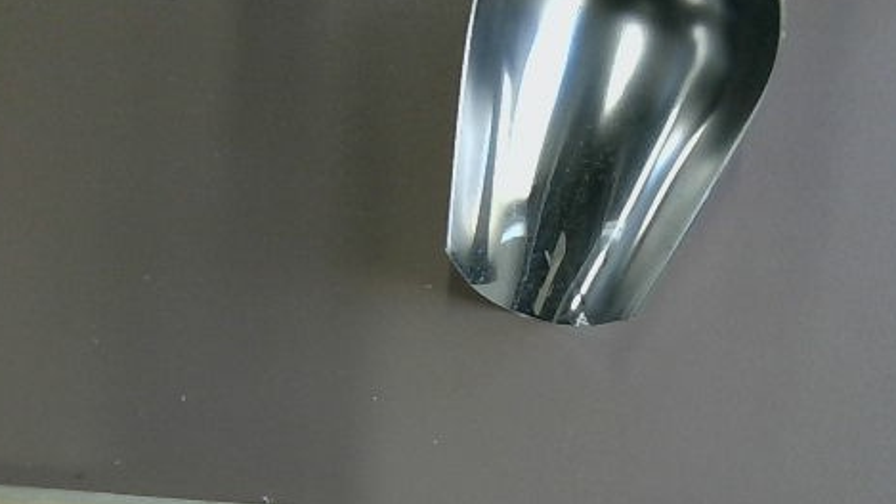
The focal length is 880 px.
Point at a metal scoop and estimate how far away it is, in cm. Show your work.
Position in the image: (612, 109)
Edge pixels: (459, 87), (747, 123)
Apparent span = sqrt((747 - 459)**2 + (123 - 87)**2) = 290 px
True span ~ 9.5 cm
Distance = focal length * true span / apparent span = 880 * 9.5 / 290 = 28.8 cm
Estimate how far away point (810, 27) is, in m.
0.317
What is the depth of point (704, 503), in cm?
32.6
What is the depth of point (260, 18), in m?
0.306
